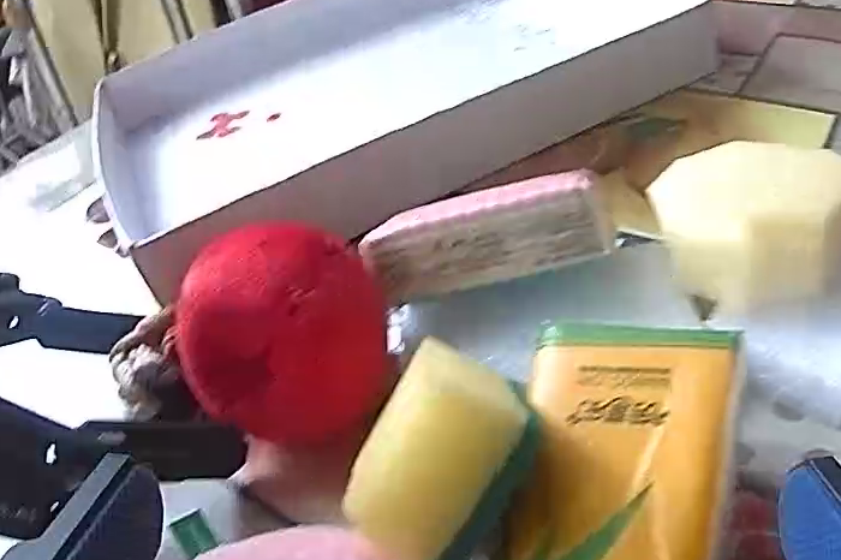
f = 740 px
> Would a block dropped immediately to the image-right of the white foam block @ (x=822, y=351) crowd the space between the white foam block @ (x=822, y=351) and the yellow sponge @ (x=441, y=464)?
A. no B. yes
A. no
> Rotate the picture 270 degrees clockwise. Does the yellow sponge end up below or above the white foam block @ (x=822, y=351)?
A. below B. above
A. below
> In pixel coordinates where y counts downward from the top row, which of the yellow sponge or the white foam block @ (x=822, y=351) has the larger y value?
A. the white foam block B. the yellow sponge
B. the yellow sponge
